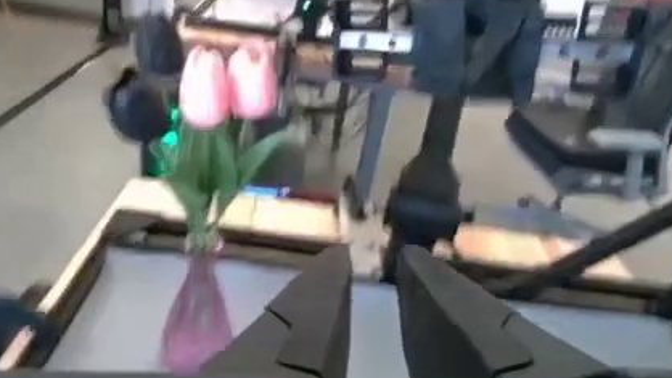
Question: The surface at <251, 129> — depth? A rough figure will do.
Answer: Approximately 36 centimeters.

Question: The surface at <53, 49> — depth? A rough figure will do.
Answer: Approximately 370 centimeters.

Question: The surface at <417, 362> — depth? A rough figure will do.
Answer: Approximately 9 centimeters.

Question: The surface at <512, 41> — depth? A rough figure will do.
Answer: Approximately 27 centimeters.

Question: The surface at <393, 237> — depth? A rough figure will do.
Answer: Approximately 64 centimeters.

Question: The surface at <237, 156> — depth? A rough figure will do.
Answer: Approximately 37 centimeters.

